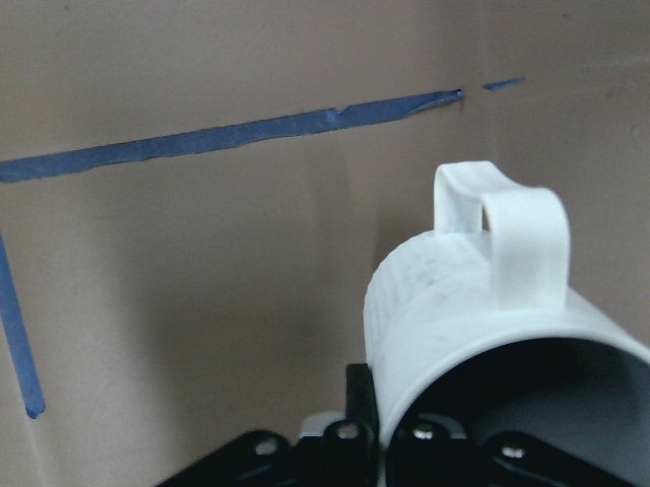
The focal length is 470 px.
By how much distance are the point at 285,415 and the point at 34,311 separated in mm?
132

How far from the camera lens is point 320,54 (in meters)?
0.211

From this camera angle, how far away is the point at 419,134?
217mm

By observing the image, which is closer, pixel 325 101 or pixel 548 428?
pixel 548 428

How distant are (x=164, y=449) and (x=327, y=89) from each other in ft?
0.633

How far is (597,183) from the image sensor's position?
0.223 m

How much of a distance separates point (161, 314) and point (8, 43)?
0.141 metres

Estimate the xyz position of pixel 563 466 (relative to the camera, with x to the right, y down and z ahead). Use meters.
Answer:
(0.050, 0.048, 0.099)

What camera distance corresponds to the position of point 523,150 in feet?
0.720

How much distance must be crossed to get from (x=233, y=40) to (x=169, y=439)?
0.637ft

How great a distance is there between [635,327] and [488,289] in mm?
142

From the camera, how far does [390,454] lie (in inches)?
4.52

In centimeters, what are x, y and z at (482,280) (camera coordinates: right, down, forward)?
(4.7, 1.2, 14.5)

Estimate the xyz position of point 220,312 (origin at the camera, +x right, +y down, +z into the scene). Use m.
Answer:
(-0.053, 0.034, 0.228)

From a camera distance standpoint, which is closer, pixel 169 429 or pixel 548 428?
pixel 548 428

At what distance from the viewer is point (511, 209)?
129 mm

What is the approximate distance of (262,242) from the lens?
0.732ft

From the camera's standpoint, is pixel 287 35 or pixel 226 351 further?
pixel 226 351

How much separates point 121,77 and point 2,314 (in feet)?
0.416

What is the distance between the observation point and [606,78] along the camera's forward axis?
0.217m

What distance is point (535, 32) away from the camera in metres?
0.213

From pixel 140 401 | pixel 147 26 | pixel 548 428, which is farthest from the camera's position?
pixel 140 401

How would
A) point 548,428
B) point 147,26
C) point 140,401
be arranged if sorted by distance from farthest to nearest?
point 140,401, point 147,26, point 548,428
